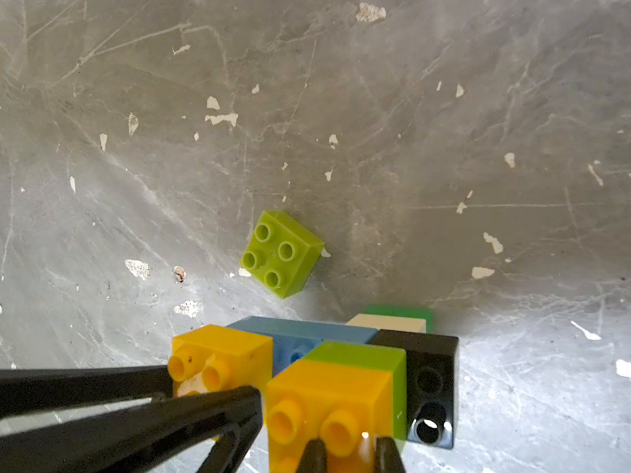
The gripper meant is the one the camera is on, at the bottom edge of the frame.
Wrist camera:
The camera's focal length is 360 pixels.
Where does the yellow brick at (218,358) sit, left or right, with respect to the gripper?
left
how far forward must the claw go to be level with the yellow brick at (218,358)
33 mm
